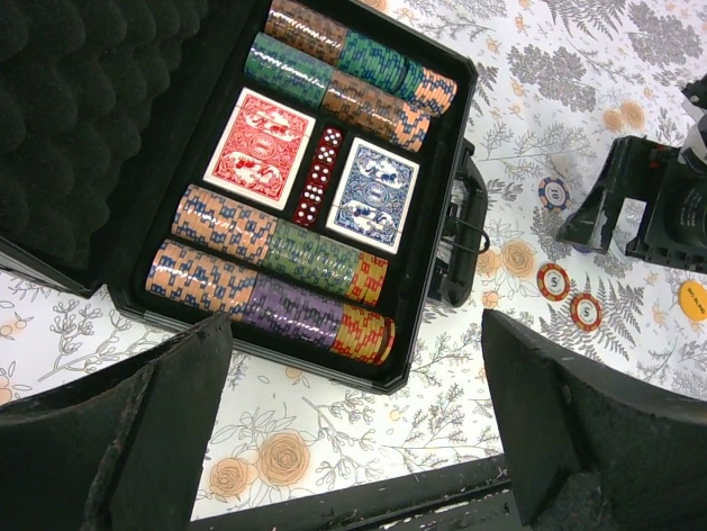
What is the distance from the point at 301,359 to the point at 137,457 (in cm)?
23.7

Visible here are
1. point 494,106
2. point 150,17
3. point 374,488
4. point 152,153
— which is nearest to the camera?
point 150,17

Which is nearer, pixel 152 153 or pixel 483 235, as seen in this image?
pixel 152 153

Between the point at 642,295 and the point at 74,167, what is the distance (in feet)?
1.790

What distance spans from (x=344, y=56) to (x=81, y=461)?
38.4 cm

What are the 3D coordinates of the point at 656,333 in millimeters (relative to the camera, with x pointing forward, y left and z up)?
(483, -340, -76)

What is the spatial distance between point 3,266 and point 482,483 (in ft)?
1.242

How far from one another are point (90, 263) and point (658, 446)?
286mm

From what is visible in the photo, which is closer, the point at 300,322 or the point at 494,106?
the point at 300,322

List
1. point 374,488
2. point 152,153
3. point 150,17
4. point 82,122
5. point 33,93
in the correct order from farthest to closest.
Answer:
point 374,488, point 152,153, point 150,17, point 82,122, point 33,93

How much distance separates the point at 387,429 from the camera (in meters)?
0.364

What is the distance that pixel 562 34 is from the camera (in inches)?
21.51

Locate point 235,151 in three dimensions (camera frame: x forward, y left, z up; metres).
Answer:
(0.350, 0.093, 0.090)

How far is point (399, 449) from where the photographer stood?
14.31 inches

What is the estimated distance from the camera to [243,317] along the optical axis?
1.018 ft

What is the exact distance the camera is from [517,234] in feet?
1.483

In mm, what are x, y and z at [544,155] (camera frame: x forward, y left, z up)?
(489, -215, 123)

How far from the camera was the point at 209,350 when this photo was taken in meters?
0.127

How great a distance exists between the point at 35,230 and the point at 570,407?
0.768 ft

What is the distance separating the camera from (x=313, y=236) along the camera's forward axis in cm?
33.5

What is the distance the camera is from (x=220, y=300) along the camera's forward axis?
0.304 metres

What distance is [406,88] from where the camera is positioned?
40.0 centimetres

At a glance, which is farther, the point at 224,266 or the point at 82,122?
the point at 224,266
